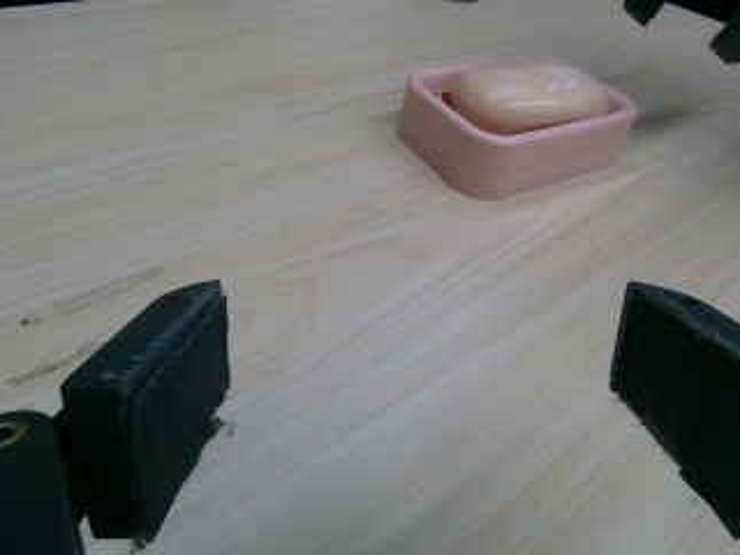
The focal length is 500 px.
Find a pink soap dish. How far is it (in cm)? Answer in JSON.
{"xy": [493, 167], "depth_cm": 25.3}
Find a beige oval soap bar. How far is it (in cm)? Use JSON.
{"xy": [519, 98], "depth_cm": 26.3}
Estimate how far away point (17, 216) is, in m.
0.219
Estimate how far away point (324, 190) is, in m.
0.255
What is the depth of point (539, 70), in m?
0.282
